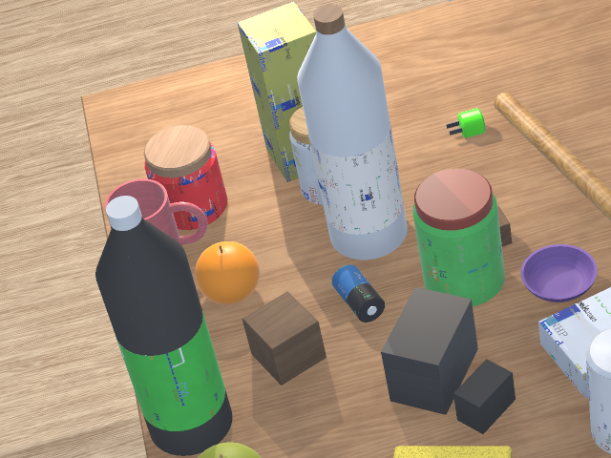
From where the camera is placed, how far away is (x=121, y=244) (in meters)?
1.587

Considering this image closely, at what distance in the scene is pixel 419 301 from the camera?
1.757 m

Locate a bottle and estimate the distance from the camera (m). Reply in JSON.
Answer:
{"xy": [351, 140], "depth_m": 1.798}

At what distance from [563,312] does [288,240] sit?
0.350 meters

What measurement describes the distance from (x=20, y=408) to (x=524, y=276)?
1.115 metres

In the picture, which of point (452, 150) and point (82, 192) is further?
point (82, 192)

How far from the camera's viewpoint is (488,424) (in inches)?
67.69

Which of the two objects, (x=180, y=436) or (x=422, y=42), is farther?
(x=422, y=42)

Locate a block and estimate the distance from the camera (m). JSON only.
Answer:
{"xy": [284, 338], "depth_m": 1.775}

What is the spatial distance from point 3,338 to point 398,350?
4.076ft

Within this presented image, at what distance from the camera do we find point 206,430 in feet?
5.720

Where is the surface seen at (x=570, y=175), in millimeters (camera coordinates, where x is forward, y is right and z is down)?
(1939, 297, -61)

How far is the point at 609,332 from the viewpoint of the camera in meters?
1.628

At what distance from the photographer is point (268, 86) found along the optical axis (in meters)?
1.931

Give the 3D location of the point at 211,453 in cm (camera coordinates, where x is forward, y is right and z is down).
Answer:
(166.4, -9.1, 21.6)

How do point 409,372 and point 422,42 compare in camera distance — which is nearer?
point 409,372

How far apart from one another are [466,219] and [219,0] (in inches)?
67.56

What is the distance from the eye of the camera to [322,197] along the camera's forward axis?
1.895m

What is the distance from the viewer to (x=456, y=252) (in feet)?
5.838
